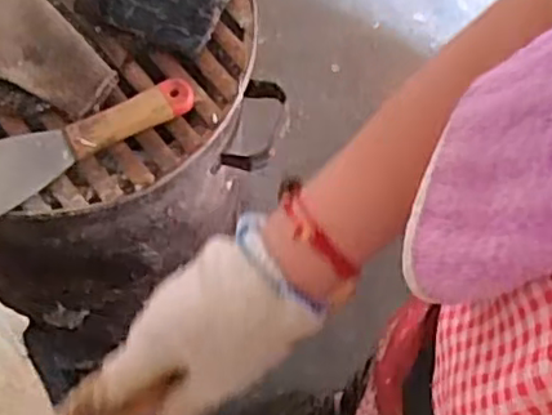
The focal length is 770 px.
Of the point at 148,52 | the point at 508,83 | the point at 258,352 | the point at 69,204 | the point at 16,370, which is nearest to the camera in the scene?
the point at 508,83

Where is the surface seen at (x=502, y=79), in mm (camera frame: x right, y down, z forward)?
(83, -47, 282)

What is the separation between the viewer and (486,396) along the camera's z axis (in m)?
0.29

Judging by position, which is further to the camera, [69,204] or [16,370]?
[69,204]

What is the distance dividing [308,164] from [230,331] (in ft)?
3.98

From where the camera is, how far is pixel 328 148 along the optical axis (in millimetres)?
1637

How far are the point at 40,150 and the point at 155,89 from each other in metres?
0.11

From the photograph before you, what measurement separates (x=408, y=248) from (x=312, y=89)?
1398mm

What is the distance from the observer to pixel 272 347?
16.80 inches

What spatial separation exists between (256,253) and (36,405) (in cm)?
17.9

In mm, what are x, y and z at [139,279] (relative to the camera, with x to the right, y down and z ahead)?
(-157, 82, 886)

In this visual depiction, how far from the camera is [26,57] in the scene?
26.29 inches

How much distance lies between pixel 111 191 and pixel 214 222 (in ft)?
0.98

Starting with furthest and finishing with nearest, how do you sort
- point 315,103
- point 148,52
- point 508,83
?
point 315,103, point 148,52, point 508,83

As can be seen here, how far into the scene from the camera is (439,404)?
0.34 metres

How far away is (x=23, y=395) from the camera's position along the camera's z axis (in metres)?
0.48

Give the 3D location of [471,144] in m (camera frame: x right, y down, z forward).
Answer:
(0.071, -0.023, 0.282)

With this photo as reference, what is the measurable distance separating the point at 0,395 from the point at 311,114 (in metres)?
1.23

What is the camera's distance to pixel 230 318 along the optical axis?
0.41 metres

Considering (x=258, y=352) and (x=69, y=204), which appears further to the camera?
(x=69, y=204)

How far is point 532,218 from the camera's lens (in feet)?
0.81

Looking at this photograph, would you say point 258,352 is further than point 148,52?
No

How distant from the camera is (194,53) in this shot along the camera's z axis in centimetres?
70.5
